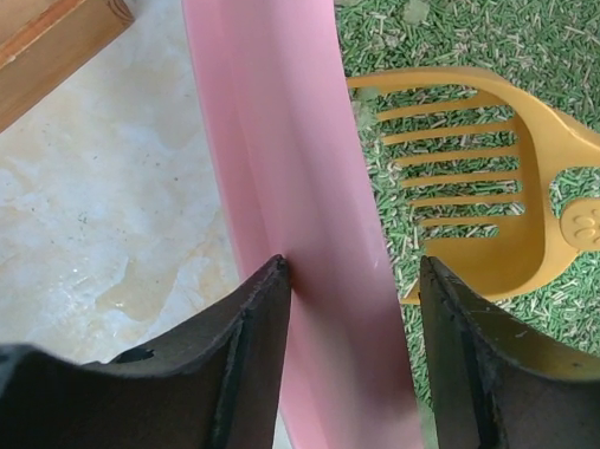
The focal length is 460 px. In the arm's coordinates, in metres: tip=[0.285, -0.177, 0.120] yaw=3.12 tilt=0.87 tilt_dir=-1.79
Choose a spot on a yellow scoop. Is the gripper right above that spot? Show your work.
Yellow scoop: at (565, 147)
Going straight down, the gripper lands at: (357, 269)
Offset right in the picture ≈ 0.064 m
Offset up in the picture ≈ 0.039 m
Picture right, in the arm's axes = (cos(yaw), sin(yaw)) = (cos(3.12), sin(3.12)) = (-1.000, 0.022)
Picture up, in the arm's axes = (-sin(yaw), cos(yaw)) = (-0.022, -1.000)
Move = offset right × picture right + offset up × picture up = 0.064 × (-1.000, 0.022) + 0.039 × (-0.022, -1.000) = (-0.065, -0.038) m
New position = tip + move = (0.285, -0.177) + (-0.065, -0.038) = (0.220, -0.215) m
Distance to move = √((-0.065)² + (-0.038)²) = 0.075 m
Lined up (within 0.02 m)? 0.075 ≥ 0.02, so no
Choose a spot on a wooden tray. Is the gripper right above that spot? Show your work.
Wooden tray: at (18, 62)
Going straight down, the gripper lands at: (357, 269)
Offset right in the picture ≈ -0.122 m
Offset up in the picture ≈ 0.077 m
Picture right, in the arm's axes = (cos(yaw), sin(yaw)) = (cos(3.12), sin(3.12)) = (-1.000, 0.022)
Picture up, in the arm's axes = (-sin(yaw), cos(yaw)) = (-0.022, -1.000)
Move = offset right × picture right + offset up × picture up = -0.122 × (-1.000, 0.022) + 0.077 × (-0.022, -1.000) = (0.120, -0.080) m
New position = tip + move = (0.285, -0.177) + (0.120, -0.080) = (0.405, -0.257) m
Distance to move = √(0.120² + (-0.080)²) = 0.144 m
Lined up (within 0.02 m)? 0.144 ≥ 0.02, so no
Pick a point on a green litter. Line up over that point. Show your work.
Green litter: at (535, 5)
Going straight down, the gripper lands at: (357, 269)
Offset right in the picture ≈ 0.125 m
Offset up in the picture ≈ 0.134 m
Picture right, in the arm's axes = (cos(yaw), sin(yaw)) = (cos(3.12), sin(3.12)) = (-1.000, 0.022)
Picture up, in the arm's axes = (-sin(yaw), cos(yaw)) = (-0.022, -1.000)
Move = offset right × picture right + offset up × picture up = 0.125 × (-1.000, 0.022) + 0.134 × (-0.022, -1.000) = (-0.128, -0.131) m
New position = tip + move = (0.285, -0.177) + (-0.128, -0.131) = (0.157, -0.308) m
Distance to move = √((-0.128)² + (-0.131)²) = 0.183 m
Lined up before the move (within 0.02 m)? 0.183 ≥ 0.02, so no
